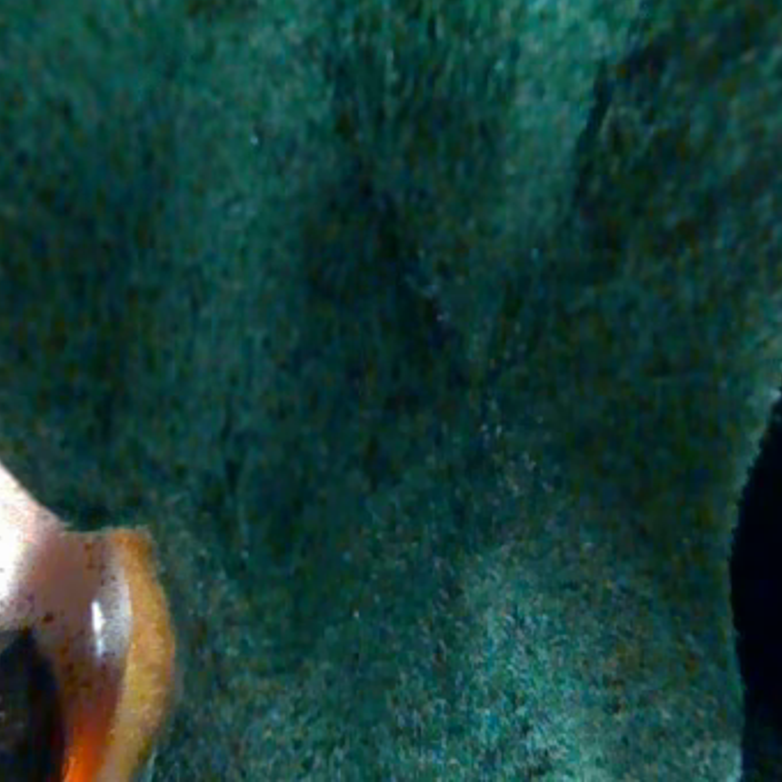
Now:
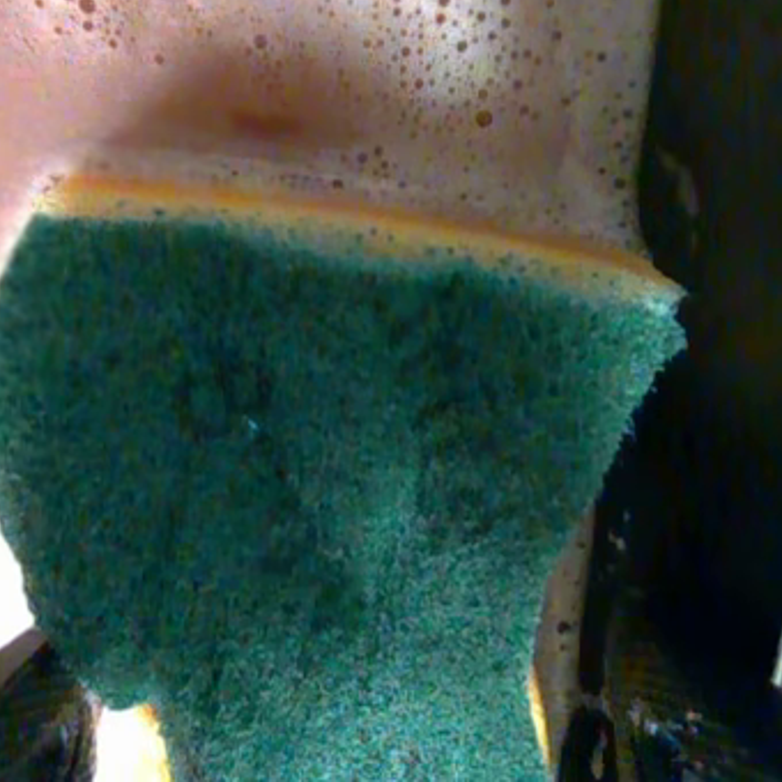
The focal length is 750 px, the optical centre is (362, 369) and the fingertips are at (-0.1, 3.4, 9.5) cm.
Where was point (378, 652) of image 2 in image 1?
[481, 461]
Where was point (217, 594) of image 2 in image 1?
[232, 326]
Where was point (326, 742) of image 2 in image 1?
[400, 593]
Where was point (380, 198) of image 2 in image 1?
out of view
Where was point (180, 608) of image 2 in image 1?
[168, 343]
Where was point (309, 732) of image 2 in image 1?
[376, 577]
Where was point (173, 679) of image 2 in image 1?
[160, 473]
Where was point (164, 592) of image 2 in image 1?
[137, 309]
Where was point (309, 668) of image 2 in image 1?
[381, 474]
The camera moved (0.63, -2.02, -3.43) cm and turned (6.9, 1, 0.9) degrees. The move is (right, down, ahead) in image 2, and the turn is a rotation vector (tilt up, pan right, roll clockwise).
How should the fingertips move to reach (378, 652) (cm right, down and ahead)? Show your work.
In image 1: (481, 461)
Lens distortion: small
Without the rotation = (481, 461) rotated by (-6.9, -1, -0.9) degrees = (472, 552)
Shift in y = 552 − 652 = -100 px
Pixels from centre = 552 − 369 = 183 px
Depth = (focal length × move down − pixels from centre × move ahead) / shift = (750 × (-2.02) − 183 × (-3.43)) / (-100) = (-1515 − (-627.69)) / (-100) = -887.31 / (-100) = 8.9 cm
Right of the camera = (x − centre x) × depth / focal length = (378 − 362) × 8.9 / 750 = 0.2 cm
Down from the camera = (y − centre y) × depth / focal length = (652 − 369) × 8.9 / 750 = 3.4 cm
From the fingertips = (right, down, depth) − fingertips = (0.2, 3.4, 8.9) − (-0.1, 3.4, 9.5) = (0.3, 0.0, -0.6) cm
If I closed now, would that point be between the fingertips? yes
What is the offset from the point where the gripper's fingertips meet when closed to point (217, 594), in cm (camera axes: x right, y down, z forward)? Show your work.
In image 1: (232, 326)
Lens distortion: small
Without the rotation = (232, 326) rotated by (-6.9, -1, -0.9) degrees = (218, 419)
Shift in y = 419 − 594 = -175 px
Pixels from centre = 419 − 369 = 50 px
Depth = (focal length × move down − pixels from centre × move ahead) / shift = (750 × (-2.02) − 50 × (-3.43)) / (-175) = (-1515 − (-171.5)) / (-175) = -1343.5 / (-175) = 7.7 cm
Right of the camera = (x − centre x) × depth / focal length = (217 − 362) × 7.7 / 750 = -1.5 cm
Down from the camera = (y − centre y) × depth / focal length = (594 − 369) × 7.7 / 750 = 2.3 cm
From the fingertips = (right, down, depth) − fingertips = (-1.5, 2.3, 7.7) − (-0.1, 3.4, 9.5) = (-1.4, -1.1, -1.8) cm
If I closed now, would that point be between the fingertips? maybe
